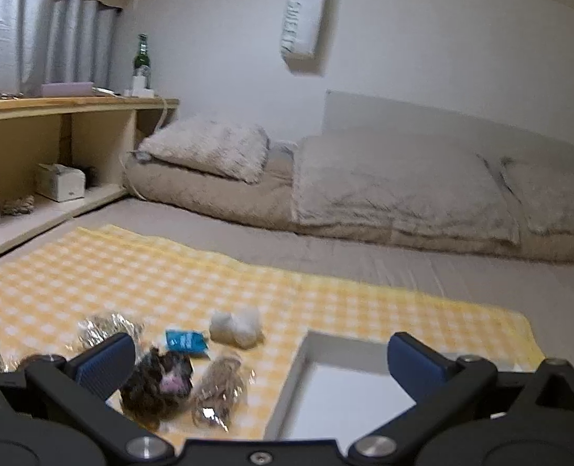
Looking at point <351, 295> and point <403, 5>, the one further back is point <403, 5>.
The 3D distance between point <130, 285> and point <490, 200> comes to 999 mm.
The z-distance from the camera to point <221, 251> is 864 mm.
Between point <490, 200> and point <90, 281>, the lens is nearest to point <90, 281>.
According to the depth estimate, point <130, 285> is 640 mm from the camera.
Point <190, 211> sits 1090 mm from the camera.
